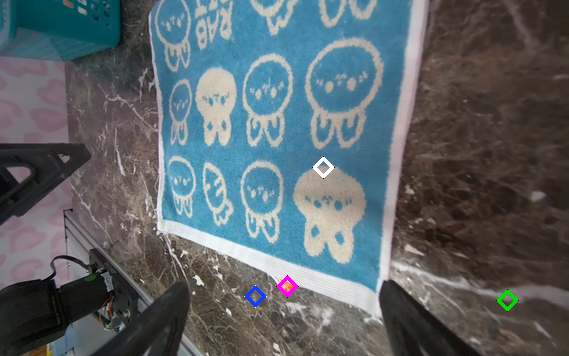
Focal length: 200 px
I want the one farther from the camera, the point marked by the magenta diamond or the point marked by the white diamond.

The point marked by the magenta diamond, by depth.

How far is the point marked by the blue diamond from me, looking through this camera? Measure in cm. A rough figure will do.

Looks like 20 cm.

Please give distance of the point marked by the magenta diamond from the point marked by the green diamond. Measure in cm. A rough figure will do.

Estimated: 14 cm.

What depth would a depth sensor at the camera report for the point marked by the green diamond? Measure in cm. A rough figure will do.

It's roughly 10 cm from the lens.

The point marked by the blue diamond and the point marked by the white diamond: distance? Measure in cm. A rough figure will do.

Around 14 cm.

